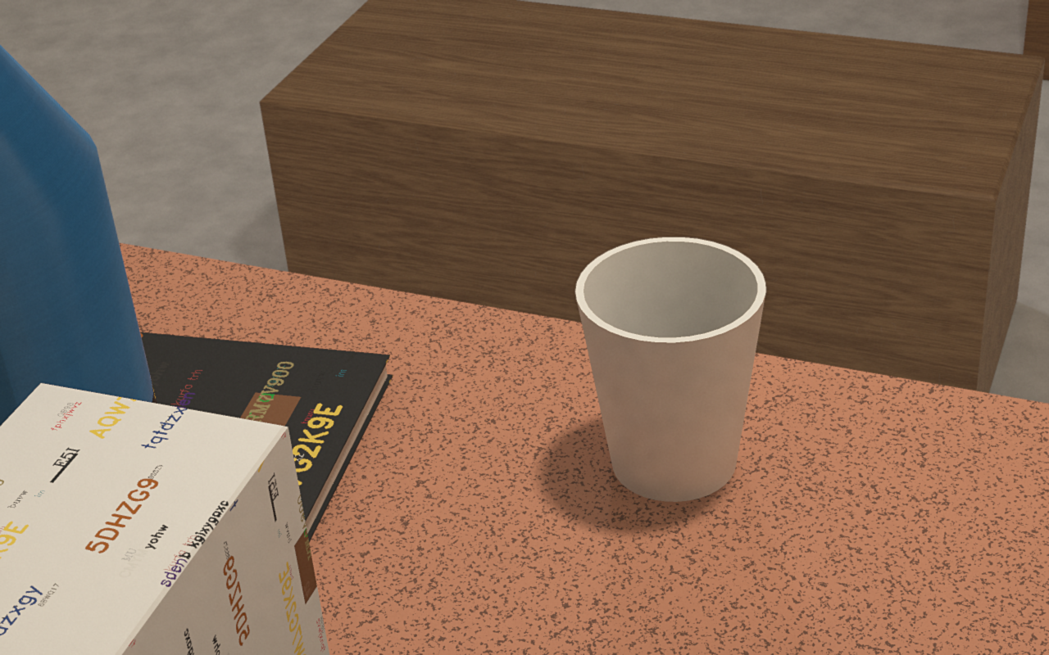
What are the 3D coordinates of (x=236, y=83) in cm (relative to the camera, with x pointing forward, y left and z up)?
(268.6, 44.4, 37.7)

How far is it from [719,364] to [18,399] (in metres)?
0.28

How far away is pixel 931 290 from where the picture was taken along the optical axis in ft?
5.69

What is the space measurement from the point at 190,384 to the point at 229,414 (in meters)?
0.03

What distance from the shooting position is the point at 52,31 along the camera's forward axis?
2.89 metres

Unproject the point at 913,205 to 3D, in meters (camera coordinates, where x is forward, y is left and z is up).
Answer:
(1.689, -0.377, 0.119)

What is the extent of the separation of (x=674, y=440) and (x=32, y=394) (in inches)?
12.06

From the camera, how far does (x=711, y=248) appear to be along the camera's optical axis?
26.79 inches

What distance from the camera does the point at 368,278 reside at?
2.01 m

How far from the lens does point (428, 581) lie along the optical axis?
658 millimetres

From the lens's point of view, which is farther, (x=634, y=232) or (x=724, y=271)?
(x=634, y=232)

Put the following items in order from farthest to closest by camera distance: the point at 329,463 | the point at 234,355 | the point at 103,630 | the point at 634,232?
1. the point at 634,232
2. the point at 234,355
3. the point at 329,463
4. the point at 103,630

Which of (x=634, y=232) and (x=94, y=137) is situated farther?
(x=94, y=137)

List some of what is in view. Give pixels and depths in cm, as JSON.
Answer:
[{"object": "cup", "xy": [672, 381], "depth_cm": 64.2}]

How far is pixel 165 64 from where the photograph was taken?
108.55 inches

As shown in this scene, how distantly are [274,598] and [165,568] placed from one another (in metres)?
0.05

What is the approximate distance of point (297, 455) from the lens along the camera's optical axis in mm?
707

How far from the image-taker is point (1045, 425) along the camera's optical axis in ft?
2.33
